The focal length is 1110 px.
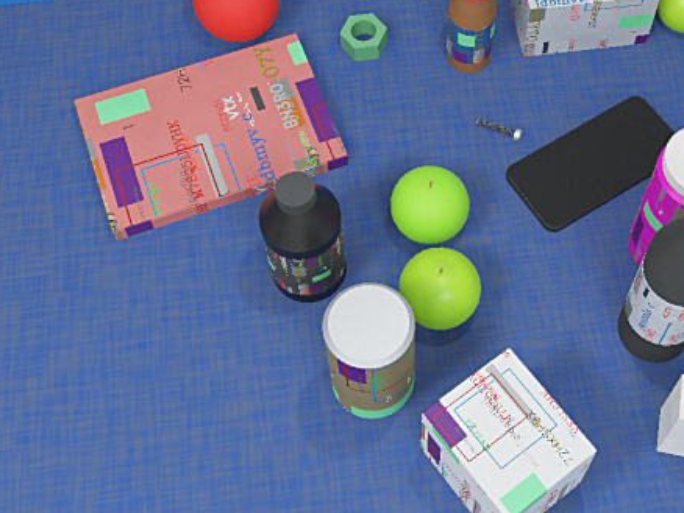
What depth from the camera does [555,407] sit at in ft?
2.598

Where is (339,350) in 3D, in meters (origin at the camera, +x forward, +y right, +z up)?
(0.787, -0.001, -0.066)

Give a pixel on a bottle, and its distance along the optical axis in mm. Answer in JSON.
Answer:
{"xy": [470, 21], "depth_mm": 961}

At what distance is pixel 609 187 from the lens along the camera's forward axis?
3.151ft

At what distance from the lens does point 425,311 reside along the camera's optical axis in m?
0.878

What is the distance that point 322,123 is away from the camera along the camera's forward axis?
99.6cm

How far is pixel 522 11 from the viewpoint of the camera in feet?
3.313

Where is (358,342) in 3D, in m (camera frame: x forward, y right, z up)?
(0.788, 0.012, -0.061)

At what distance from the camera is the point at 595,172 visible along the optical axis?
3.176 feet

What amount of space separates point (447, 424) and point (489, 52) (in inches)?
15.29

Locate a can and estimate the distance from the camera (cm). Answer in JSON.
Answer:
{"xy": [370, 350], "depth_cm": 78.5}

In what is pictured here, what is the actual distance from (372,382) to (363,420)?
0.088m

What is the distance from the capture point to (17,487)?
0.883 m

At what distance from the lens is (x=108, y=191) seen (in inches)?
38.47
